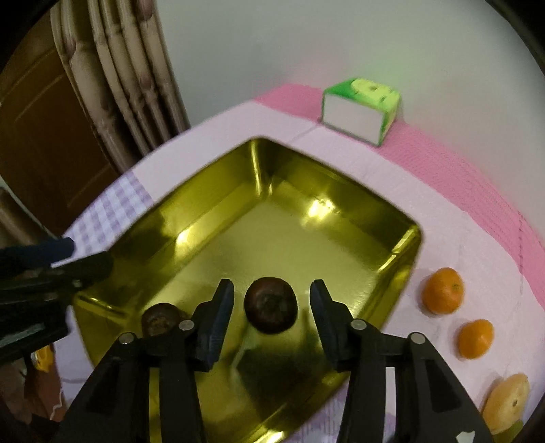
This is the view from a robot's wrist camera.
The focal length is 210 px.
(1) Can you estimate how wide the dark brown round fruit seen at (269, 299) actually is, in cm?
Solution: 3.4 cm
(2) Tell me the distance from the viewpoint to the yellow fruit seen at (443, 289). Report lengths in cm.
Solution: 11.7 cm
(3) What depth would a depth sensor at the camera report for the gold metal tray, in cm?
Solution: 20.1 cm
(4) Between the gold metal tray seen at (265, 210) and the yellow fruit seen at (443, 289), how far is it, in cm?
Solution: 17.5 cm
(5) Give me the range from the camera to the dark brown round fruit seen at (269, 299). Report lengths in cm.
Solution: 12.9 cm
